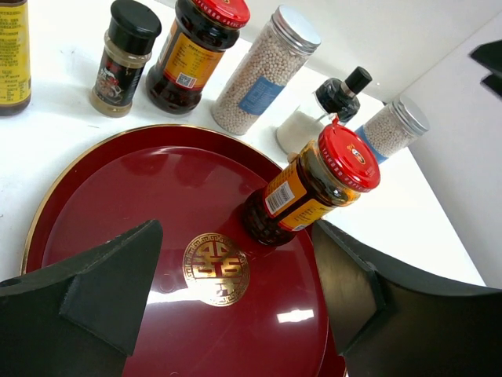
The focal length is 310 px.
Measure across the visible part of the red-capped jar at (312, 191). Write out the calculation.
Real size ≈ 13.8 cm
Endpoints: (258, 240), (365, 144)
Size in pixels = sqrt((365 - 258)^2 + (240 - 144)^2) = 144 px
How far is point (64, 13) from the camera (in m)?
0.348
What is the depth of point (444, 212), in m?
0.712
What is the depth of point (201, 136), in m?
0.340
